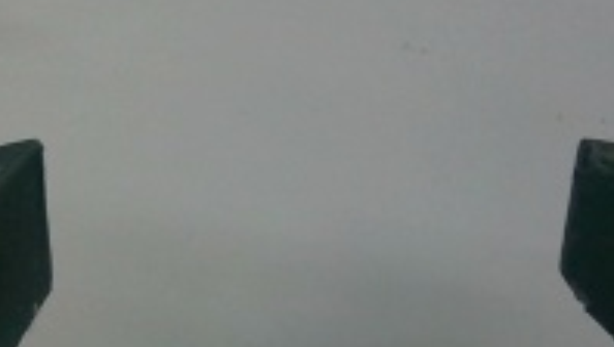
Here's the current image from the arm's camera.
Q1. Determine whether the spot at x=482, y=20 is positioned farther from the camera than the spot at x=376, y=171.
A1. yes

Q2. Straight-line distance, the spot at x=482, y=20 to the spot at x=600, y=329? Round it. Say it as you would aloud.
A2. eleven centimetres

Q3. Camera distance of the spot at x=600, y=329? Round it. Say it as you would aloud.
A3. seventeen centimetres

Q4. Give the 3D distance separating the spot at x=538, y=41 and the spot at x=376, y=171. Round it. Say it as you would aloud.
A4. eight centimetres

